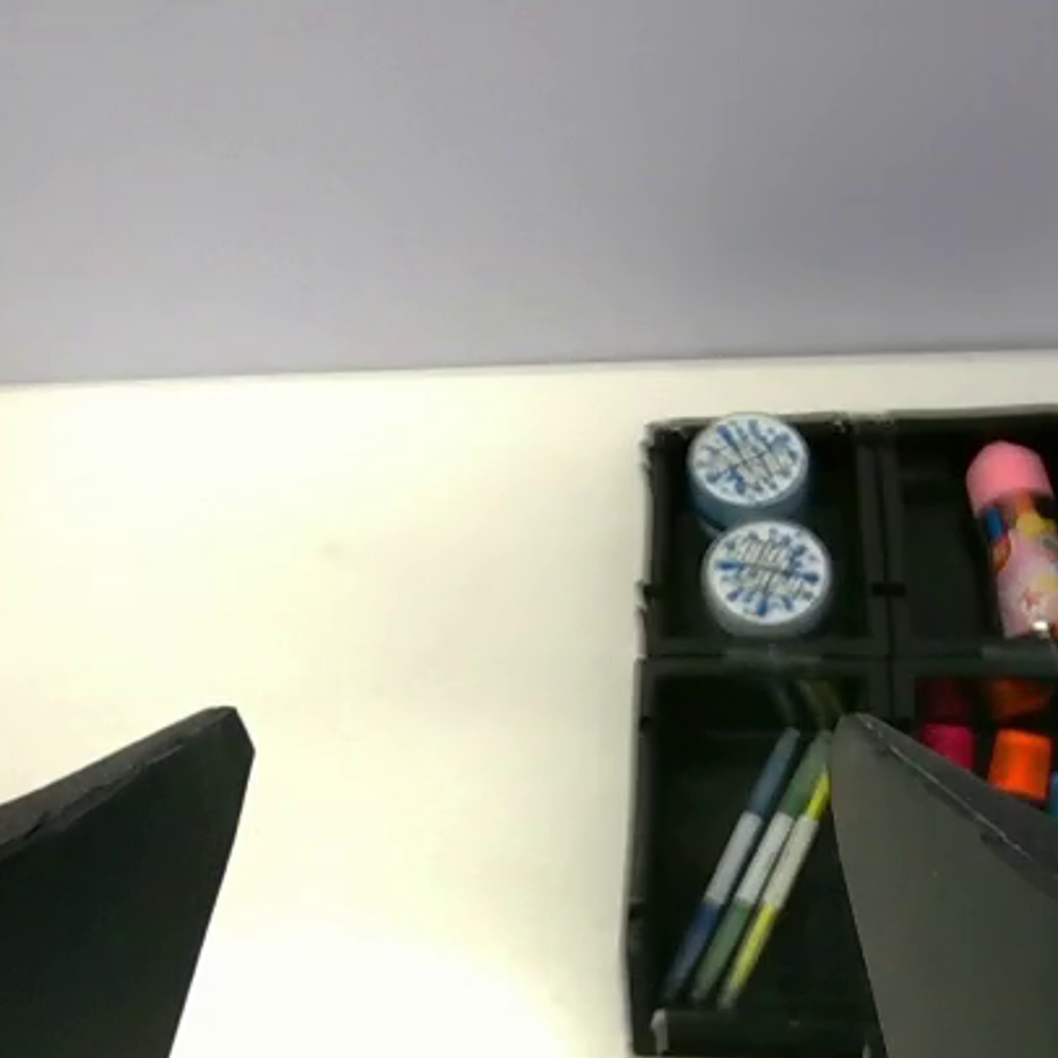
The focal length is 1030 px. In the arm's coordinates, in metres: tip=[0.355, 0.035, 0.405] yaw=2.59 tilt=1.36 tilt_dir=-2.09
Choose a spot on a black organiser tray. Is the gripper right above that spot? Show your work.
Black organiser tray: pixel (710, 717)
Where the gripper would land: (697, 1012)
Offset right in the picture ≈ 0.013 m
Offset up in the picture ≈ 0.147 m
Picture right, in the arm's axes = (cos(yaw), sin(yaw)) = (cos(2.59), sin(2.59)) = (-0.852, 0.524)
Picture up, in the arm's axes = (-sin(yaw), cos(yaw)) = (-0.524, -0.852)
Move = offset right · picture right + offset up · picture up = 0.013 · (-0.852, 0.524) + 0.147 · (-0.524, -0.852) = (-0.088, -0.118) m
Target = tip + move = (0.355, 0.035) + (-0.088, -0.118) = (0.267, -0.083) m
Distance to move = √((-0.088)² + (-0.118)²) = 0.147 m
Lined up (within 0.02 m)? 0.147 ≥ 0.02, so no
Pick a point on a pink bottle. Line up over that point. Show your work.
Pink bottle: pixel (1038, 598)
Where the gripper would land: (697, 1012)
Offset right in the picture ≈ 0.182 m
Offset up in the picture ≈ 0.192 m
Picture right, in the arm's axes = (cos(yaw), sin(yaw)) = (cos(2.59), sin(2.59)) = (-0.852, 0.524)
Picture up, in the arm's axes = (-sin(yaw), cos(yaw)) = (-0.524, -0.852)
Move = offset right · picture right + offset up · picture up = 0.182 · (-0.852, 0.524) + 0.192 · (-0.524, -0.852) = (-0.256, -0.068) m
Target = tip + move = (0.355, 0.035) + (-0.256, -0.068) = (0.099, -0.033) m
Distance to move = √((-0.256)² + (-0.068)²) = 0.265 m
Lined up already (within 0.02 m)? 0.265 ≥ 0.02, so no
